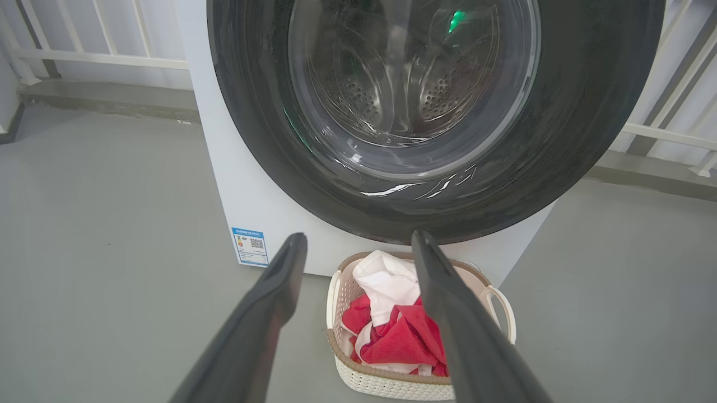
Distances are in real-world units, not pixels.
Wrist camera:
The Euclidean distance from pixel (198, 73) to pixel (64, 140) measures 1113 mm.
Looking at pixel (65, 203) and pixel (317, 69), what sits nearer the lens is pixel (317, 69).
Relative to the camera, pixel (148, 315) sits at a depth of 529 mm.
Pixel (116, 173) is at a depth of 877 mm.
Between pixel (198, 73) and pixel (64, 140), the one that lies farther from the camera is pixel (64, 140).
A string stretched from pixel (148, 315) to pixel (317, 69) would measure 572 mm.
The distance between the lens and pixel (199, 179) is 886 mm.
